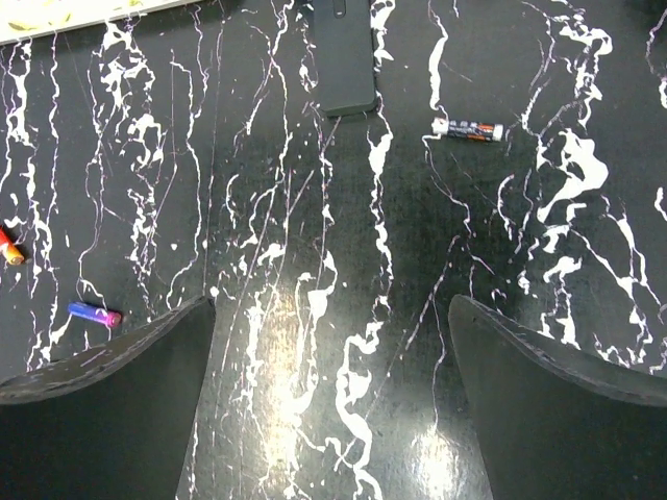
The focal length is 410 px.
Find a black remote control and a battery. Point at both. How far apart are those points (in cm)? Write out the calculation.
Black remote control: pixel (344, 41), depth ≈ 27.6 cm
Battery: pixel (462, 129), depth ≈ 25.9 cm
Difference in the image plane ≈ 9.9 cm
Depth difference = 27.6 - 25.9 = 1.7 cm
Distance = √(difference in the image plane² + depth difference²) = √(9.9² + 1.7²) = 10.0 cm
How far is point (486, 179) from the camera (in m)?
0.261
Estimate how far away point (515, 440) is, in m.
0.095
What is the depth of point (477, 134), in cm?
25.7
